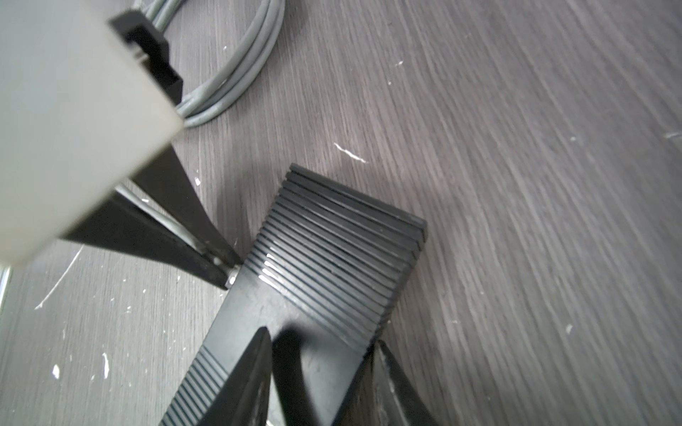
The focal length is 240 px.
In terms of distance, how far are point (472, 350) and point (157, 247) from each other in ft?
0.44

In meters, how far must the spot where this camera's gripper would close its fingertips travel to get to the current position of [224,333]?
0.04

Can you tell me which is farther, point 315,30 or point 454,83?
point 315,30

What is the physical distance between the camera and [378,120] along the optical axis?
0.436 ft

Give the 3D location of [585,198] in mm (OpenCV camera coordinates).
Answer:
(100, -6, 92)

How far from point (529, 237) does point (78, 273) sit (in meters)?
0.32

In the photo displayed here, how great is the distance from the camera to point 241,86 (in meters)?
0.18

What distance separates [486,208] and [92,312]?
0.905 feet

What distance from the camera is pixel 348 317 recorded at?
0.281 ft

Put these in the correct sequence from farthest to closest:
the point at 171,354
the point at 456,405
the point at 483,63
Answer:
the point at 171,354
the point at 483,63
the point at 456,405

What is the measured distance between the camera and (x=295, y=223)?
0.10 meters

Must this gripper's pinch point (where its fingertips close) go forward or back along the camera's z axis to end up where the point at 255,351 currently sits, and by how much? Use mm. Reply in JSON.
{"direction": "back", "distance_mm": 18}

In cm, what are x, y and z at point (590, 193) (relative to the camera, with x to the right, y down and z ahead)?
(10.2, -0.8, 9.2)

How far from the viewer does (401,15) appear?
0.14m

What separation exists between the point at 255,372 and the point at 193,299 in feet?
0.34

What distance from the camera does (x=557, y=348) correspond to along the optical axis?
0.09 m

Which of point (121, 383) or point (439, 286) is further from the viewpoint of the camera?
point (121, 383)

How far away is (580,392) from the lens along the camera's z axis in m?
0.08

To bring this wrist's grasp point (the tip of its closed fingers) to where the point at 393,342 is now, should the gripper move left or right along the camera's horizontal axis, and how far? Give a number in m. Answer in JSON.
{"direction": "right", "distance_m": 0.030}

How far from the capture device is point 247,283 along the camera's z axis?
0.11 metres

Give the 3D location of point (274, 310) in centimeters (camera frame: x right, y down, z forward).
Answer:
(-2.1, 3.6, 9.8)

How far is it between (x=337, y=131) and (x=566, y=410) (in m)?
0.14

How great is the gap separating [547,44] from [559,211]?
0.07 meters

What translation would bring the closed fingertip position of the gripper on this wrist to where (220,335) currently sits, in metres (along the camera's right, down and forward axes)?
(-0.045, -0.001, 0.010)

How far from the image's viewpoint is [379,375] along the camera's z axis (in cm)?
7.8

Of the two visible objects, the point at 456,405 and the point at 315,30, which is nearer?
the point at 456,405

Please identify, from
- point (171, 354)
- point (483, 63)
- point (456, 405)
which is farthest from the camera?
point (171, 354)
